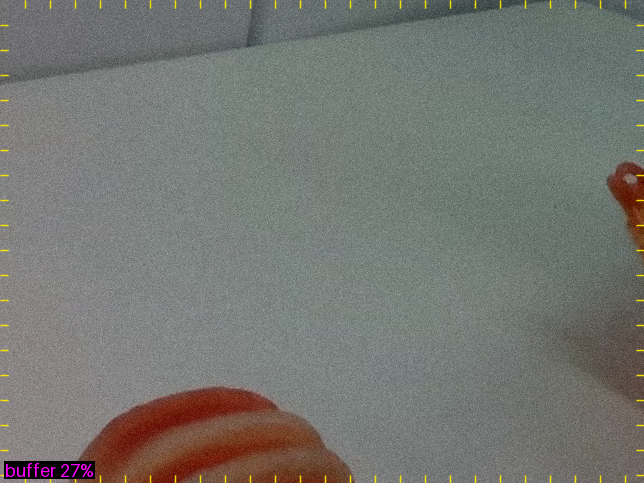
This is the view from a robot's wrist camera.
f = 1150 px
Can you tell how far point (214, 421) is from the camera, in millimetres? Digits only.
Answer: 258
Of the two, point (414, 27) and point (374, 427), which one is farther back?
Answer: point (414, 27)
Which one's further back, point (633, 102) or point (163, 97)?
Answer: point (633, 102)
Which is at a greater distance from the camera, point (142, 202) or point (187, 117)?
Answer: point (187, 117)
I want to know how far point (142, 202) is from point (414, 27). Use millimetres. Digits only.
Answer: 365
